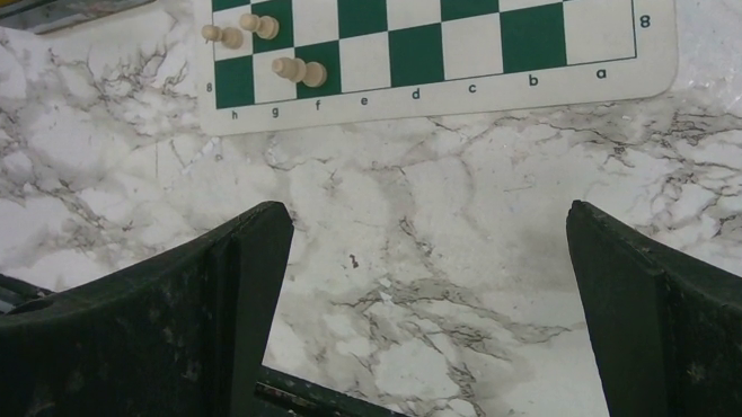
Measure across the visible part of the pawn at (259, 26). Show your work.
Physical size ~ 2.6 cm
Edges: (239, 23), (278, 29)
Size in pixels = sqrt((278 - 239)**2 + (29 - 23)**2) = 39 px
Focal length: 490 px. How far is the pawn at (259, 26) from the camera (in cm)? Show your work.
Depth = focal length * physical size / size in pixels = 490 * 2.6 / 39 = 32.7 cm
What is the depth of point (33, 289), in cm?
45.4
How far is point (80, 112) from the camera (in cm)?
42.8
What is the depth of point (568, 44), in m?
0.277
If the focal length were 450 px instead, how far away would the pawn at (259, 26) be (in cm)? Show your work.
Depth = focal length * physical size / size in pixels = 450 * 2.6 / 39 = 30.0 cm
